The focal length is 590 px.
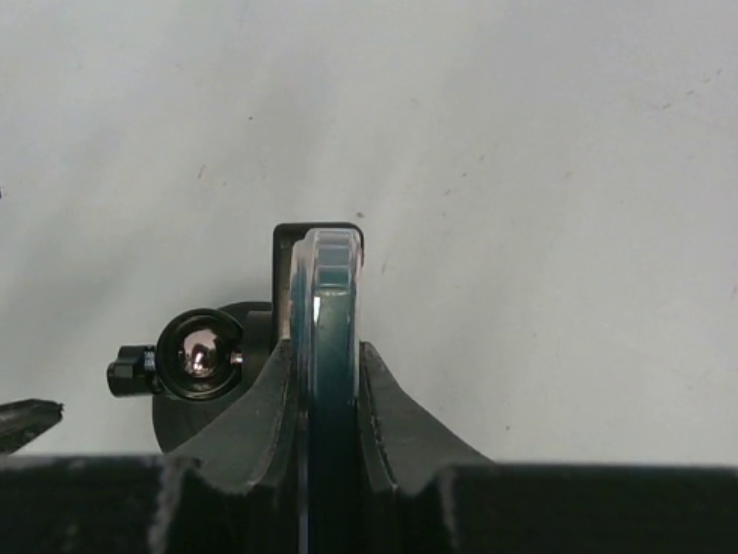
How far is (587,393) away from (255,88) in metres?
0.28

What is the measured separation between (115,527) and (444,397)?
0.32 metres

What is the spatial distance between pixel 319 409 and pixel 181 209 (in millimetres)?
290

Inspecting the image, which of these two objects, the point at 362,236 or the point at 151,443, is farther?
the point at 362,236

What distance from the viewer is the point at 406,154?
0.38 metres

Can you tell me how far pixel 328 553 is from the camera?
10.5 centimetres

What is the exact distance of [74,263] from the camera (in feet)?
1.17

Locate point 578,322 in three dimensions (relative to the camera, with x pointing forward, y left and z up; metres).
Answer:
(0.356, -0.124, -0.027)

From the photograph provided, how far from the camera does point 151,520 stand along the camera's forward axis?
1.41 inches

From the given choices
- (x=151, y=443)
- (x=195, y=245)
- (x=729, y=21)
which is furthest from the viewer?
(x=729, y=21)

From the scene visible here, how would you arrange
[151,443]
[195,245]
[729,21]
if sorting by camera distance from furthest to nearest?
[729,21] → [195,245] → [151,443]

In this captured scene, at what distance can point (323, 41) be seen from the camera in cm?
40.3

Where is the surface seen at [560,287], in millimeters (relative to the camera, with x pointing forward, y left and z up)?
(361, -115, -7)

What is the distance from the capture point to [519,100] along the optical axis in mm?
396

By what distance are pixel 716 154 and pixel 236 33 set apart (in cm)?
32.6

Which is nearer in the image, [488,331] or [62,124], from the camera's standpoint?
[488,331]

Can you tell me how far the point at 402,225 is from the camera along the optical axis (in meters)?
0.37

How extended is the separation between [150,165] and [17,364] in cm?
14.7

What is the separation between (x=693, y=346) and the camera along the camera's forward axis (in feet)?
1.16

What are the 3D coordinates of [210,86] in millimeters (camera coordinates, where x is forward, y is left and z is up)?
(392, 106, 127)

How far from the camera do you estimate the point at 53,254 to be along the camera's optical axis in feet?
1.17

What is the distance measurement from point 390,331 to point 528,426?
9.5cm

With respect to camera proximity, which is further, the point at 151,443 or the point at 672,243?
the point at 672,243
